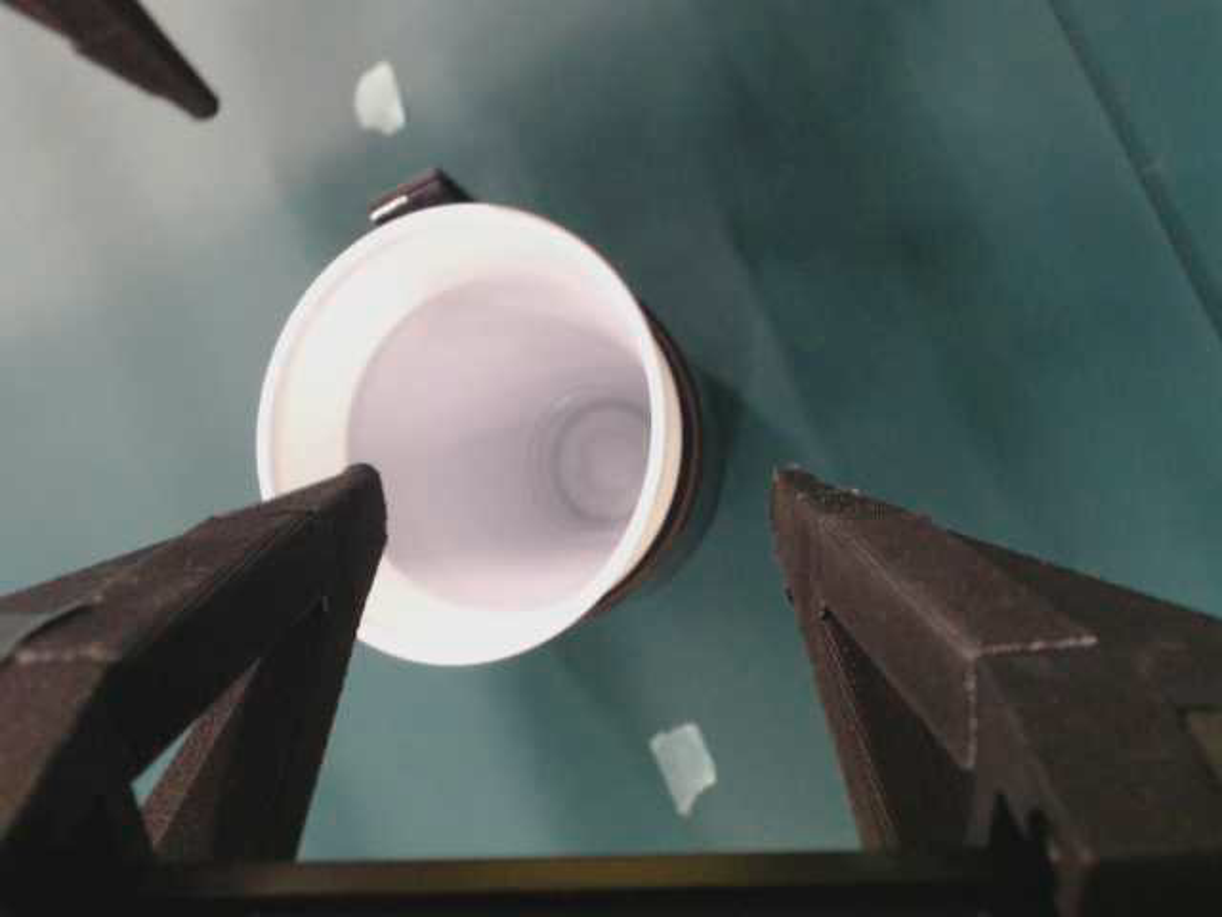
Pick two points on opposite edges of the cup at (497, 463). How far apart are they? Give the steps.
Physical size ≈ 7.8 cm
Edges: (352, 247), (596, 610)
Size in the image = √((596 − 352)² + (610 − 247)²) = 437 px
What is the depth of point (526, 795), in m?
0.297
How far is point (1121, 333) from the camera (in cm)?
27.6
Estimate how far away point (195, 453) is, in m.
0.317
